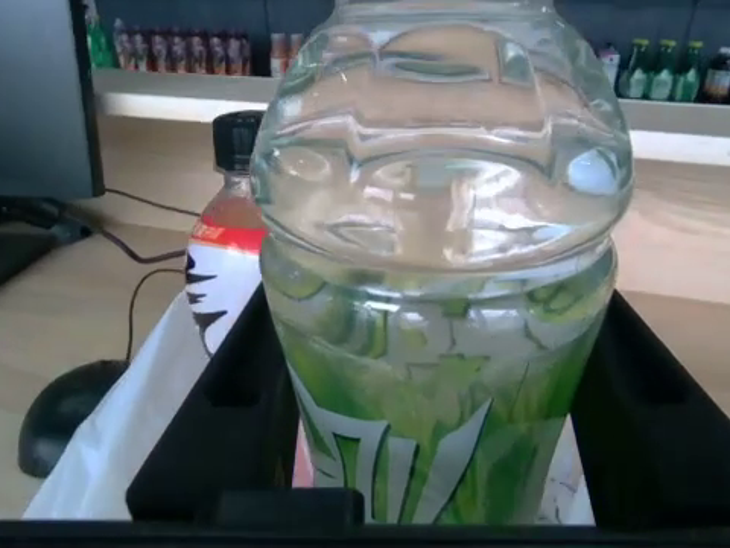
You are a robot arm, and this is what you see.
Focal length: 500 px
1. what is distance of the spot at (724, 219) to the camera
about 417 millimetres
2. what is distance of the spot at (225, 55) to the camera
about 1693 millimetres
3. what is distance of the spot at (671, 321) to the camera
about 422 millimetres
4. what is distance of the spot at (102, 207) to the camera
about 601 millimetres
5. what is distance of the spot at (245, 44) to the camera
about 1687 millimetres
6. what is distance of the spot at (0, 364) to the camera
about 392 millimetres
